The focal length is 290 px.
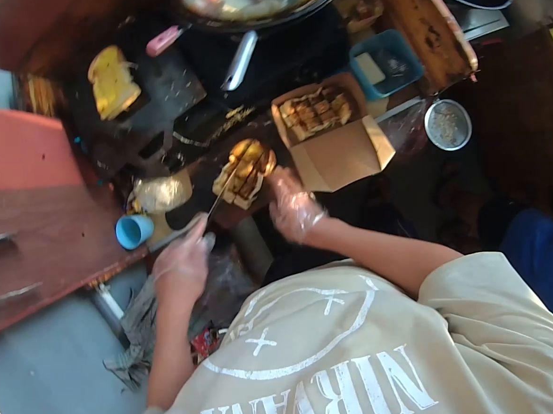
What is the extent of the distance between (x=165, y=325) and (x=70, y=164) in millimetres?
449

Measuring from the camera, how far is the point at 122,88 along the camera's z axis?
47.8 cm

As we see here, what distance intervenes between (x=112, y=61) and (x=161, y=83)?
12.6 cm

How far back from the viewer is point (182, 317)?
0.409 meters

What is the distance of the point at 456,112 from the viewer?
529 millimetres

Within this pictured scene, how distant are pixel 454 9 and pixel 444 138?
0.378 m

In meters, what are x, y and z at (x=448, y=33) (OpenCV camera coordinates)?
(0.272, -0.283, 0.346)

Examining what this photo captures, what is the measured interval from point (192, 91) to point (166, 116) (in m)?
0.069

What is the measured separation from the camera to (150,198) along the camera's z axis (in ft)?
2.051

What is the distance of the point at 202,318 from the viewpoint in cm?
73.3

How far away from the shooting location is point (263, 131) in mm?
632

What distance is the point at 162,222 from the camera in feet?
2.316

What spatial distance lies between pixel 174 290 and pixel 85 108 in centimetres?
47.2

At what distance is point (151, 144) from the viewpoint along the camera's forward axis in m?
0.513

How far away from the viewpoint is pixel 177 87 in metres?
0.499

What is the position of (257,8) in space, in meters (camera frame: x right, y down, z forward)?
(-0.040, -0.324, 0.396)

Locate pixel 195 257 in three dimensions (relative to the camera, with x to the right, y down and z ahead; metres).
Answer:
(-0.132, 0.082, 0.457)
